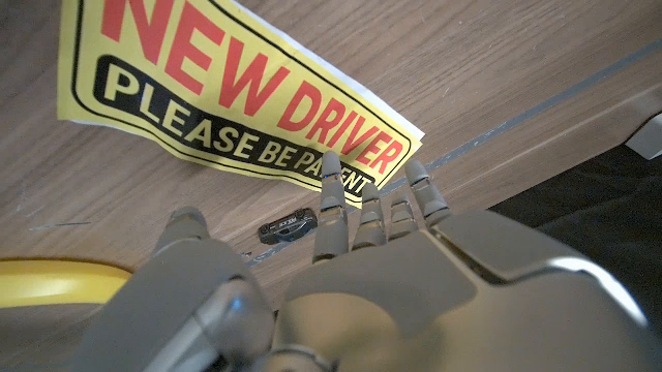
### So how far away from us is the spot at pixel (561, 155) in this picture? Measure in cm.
Depth: 39.2 cm.

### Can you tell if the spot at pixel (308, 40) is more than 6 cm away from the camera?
yes

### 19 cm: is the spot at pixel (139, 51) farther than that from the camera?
no

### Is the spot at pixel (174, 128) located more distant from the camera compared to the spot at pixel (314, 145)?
no

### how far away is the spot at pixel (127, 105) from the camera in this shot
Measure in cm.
13.2 cm, roughly.

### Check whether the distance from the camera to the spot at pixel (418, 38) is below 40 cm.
yes

